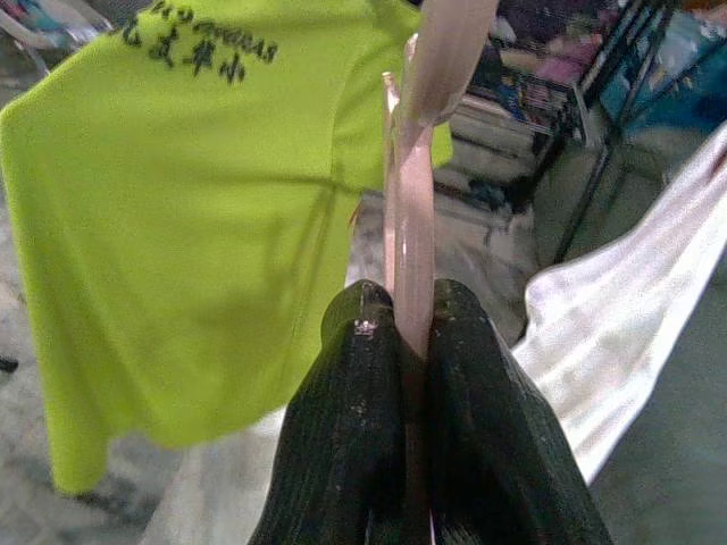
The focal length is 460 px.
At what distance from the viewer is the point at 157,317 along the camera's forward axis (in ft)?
1.331

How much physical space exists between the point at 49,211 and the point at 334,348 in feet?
1.047

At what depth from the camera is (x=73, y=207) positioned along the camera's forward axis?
31.7 centimetres

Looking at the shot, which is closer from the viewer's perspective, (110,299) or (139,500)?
(110,299)

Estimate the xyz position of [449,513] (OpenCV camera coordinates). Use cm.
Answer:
(1.2, 3.4, 6.5)

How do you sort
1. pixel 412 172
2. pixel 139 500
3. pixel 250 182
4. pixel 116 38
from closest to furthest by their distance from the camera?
pixel 412 172 < pixel 116 38 < pixel 250 182 < pixel 139 500

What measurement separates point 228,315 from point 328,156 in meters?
0.180

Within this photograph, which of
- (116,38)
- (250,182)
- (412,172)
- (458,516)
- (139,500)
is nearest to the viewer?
(458,516)

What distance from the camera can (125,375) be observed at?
423 mm

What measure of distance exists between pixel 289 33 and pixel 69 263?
234 mm

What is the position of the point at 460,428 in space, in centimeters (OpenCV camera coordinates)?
(1.3, 2.1, 6.0)

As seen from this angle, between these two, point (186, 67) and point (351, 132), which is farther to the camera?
point (351, 132)

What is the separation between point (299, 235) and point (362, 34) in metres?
0.181

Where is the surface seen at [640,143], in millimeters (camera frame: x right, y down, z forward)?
(537, -242, 896)

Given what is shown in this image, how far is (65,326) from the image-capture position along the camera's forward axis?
0.361 m

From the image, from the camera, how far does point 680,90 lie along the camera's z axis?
0.935 m

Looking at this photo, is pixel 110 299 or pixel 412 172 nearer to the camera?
pixel 412 172

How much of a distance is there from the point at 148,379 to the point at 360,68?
1.126 feet

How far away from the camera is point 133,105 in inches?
11.72

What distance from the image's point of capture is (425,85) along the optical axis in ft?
0.236

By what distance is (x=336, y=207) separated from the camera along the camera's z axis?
447 millimetres

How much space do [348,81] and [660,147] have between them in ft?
2.492

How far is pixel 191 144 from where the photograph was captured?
33.0 centimetres
